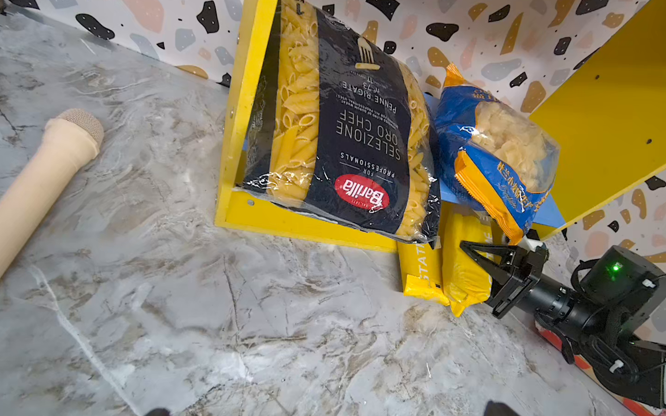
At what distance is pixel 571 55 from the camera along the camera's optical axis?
0.571 m

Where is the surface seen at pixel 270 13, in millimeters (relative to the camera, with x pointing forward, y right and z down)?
(196, -37, -103)

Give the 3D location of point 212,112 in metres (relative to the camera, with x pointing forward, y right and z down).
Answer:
(0.512, -0.190, -0.136)

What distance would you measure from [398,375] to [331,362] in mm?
95

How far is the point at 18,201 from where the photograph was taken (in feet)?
0.963

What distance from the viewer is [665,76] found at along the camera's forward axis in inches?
16.27

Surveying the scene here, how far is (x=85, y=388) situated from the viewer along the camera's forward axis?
0.258 m

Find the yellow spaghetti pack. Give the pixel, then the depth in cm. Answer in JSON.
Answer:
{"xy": [464, 269], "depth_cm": 45.1}

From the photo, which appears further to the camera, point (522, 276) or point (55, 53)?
point (55, 53)

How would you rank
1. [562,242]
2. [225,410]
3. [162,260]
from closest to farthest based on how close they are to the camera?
[225,410] < [162,260] < [562,242]

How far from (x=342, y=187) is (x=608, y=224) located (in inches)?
31.75

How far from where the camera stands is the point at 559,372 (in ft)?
1.659

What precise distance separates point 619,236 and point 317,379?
79.2cm

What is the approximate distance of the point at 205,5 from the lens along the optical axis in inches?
19.64

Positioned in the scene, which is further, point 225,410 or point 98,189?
point 98,189

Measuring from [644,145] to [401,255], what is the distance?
12.99 inches

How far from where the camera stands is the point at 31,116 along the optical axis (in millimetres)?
384

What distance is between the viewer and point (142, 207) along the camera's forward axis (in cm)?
37.5
